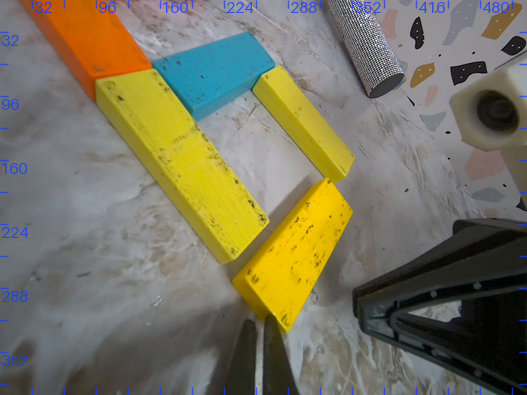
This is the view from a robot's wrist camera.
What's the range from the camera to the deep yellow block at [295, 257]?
109 millimetres
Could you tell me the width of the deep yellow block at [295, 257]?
32 millimetres
